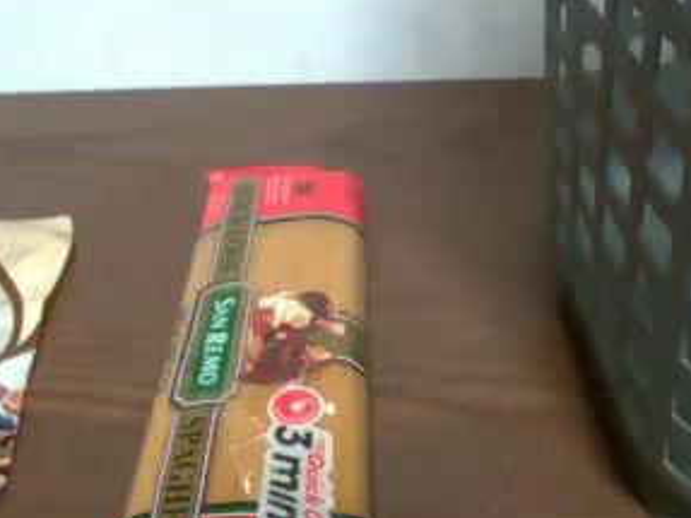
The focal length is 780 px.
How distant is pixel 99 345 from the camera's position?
0.373 m

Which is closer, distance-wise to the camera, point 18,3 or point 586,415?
point 586,415

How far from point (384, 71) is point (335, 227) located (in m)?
0.256

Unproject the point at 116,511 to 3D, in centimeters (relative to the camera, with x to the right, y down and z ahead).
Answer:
(-8.7, 9.7, 29.3)

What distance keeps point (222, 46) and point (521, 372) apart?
37.5 cm

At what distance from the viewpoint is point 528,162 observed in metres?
0.501

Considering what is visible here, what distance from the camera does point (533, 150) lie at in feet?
1.690

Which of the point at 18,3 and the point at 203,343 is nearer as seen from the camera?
the point at 203,343

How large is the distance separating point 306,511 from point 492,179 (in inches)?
11.29

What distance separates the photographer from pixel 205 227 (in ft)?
1.334

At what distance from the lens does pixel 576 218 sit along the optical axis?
1.077 ft

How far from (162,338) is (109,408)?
49mm

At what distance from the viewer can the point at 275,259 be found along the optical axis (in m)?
0.370

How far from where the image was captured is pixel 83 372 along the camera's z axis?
14.07 inches

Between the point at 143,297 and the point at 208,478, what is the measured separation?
160mm

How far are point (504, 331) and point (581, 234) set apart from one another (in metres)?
0.066

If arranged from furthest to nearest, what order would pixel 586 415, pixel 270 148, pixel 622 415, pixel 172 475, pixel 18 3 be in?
1. pixel 18 3
2. pixel 270 148
3. pixel 586 415
4. pixel 622 415
5. pixel 172 475

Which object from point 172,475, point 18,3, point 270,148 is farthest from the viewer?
point 18,3

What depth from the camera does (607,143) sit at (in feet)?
0.863

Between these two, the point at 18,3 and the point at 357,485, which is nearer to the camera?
the point at 357,485

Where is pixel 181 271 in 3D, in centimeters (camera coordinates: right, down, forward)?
(-8.8, 0.7, 42.2)

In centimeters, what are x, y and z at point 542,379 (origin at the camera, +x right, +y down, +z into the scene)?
(8.7, 5.3, 34.4)

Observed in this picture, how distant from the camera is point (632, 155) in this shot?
24.2cm
